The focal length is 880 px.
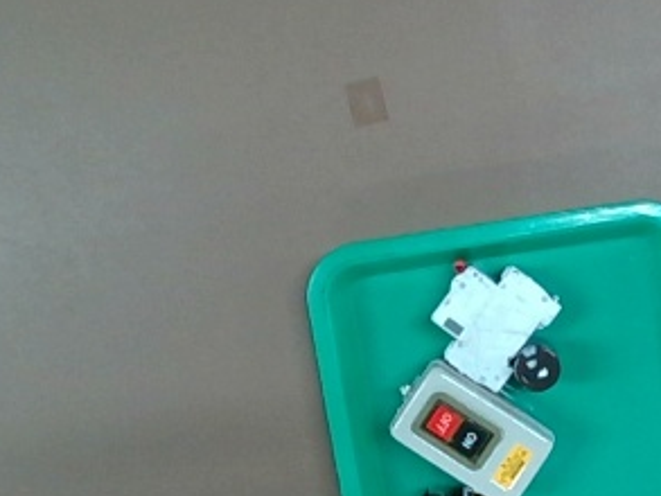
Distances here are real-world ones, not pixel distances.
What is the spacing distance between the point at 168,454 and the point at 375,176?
24.7 cm

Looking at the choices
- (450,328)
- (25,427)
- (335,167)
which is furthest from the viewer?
(25,427)

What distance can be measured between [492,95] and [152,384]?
0.313 meters

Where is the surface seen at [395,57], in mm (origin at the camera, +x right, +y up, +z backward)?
(46, 129, -611)

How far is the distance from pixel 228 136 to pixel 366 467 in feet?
0.808

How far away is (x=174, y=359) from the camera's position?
640 millimetres

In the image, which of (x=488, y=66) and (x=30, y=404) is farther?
(x=30, y=404)

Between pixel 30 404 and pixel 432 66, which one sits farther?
pixel 30 404

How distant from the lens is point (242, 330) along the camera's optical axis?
0.632 meters

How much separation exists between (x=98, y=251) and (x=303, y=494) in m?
0.222

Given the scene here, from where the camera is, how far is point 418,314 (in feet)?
1.998

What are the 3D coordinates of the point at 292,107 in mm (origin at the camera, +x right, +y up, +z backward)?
(-24, 95, -623)

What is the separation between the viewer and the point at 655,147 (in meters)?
0.583

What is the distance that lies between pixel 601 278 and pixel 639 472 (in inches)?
5.62

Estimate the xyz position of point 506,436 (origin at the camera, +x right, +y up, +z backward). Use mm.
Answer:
(114, -123, -556)

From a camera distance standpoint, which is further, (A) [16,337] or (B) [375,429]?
(A) [16,337]

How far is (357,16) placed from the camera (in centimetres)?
61.4

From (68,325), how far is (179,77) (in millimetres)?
189

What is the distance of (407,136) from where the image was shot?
2.002ft

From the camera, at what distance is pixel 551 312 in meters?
0.568

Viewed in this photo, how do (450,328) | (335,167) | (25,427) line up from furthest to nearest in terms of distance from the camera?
1. (25,427)
2. (335,167)
3. (450,328)

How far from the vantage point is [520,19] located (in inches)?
23.48

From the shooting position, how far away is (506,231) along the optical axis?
586 millimetres
